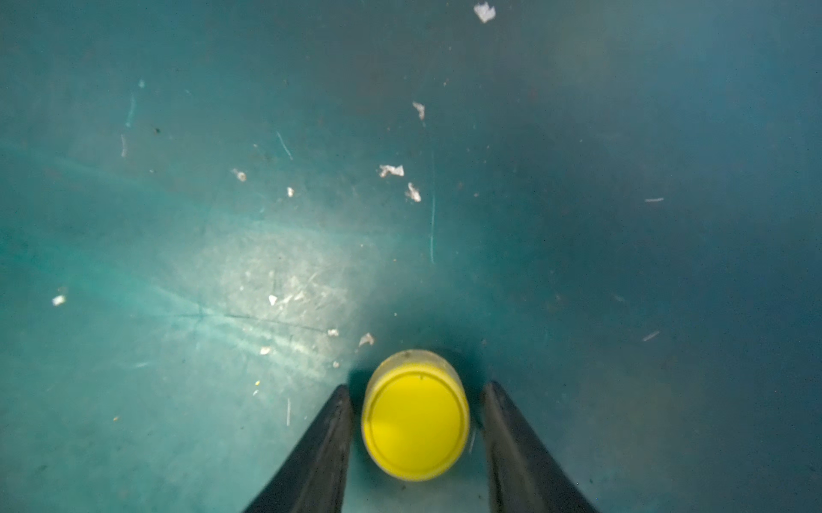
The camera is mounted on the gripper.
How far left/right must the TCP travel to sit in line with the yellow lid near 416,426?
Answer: Right: 0.001 m.
